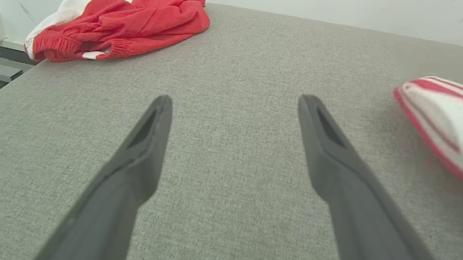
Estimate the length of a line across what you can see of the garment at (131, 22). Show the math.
Real span ≈ 20.5 cm
Edges: (27, 37), (205, 12)
Span in pixels = √((205 − 27)² + (37 − 12)²) = 180 px
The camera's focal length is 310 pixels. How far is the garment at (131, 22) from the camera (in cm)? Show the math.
Depth = focal length × real span ÷ span in pixels = 310 × 20.5 ÷ 180 = 35.3 cm
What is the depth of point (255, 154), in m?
0.241
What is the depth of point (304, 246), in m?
0.192
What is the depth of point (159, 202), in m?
0.208
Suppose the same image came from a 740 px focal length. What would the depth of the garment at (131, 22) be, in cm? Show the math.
Depth = focal length × real span ÷ span in pixels = 740 × 20.5 ÷ 180 = 84.3 cm
